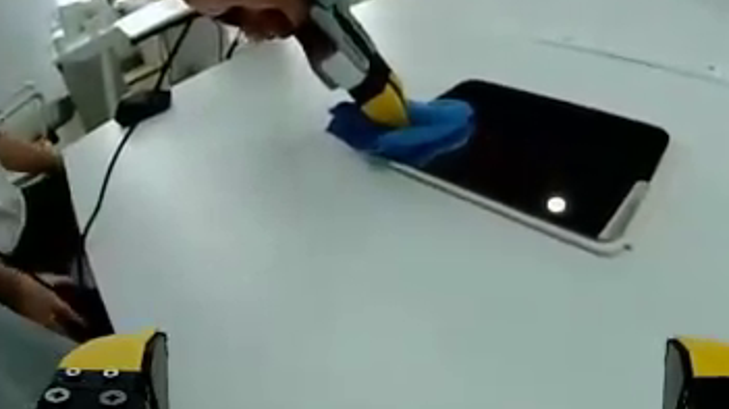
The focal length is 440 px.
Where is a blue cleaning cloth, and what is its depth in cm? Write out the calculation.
Position in the image: (441, 125)
Edge pixels: (335, 134), (472, 131)
Size in pixels = √((472 - 335)² + (134 - 131)²) = 137 px
True size ≈ 12.0 cm
Depth = focal length × true size / size in pixels = 440 × 12.0 / 137 = 38.5 cm
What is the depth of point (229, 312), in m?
0.255
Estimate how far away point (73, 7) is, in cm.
189.0
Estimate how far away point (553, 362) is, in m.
0.189
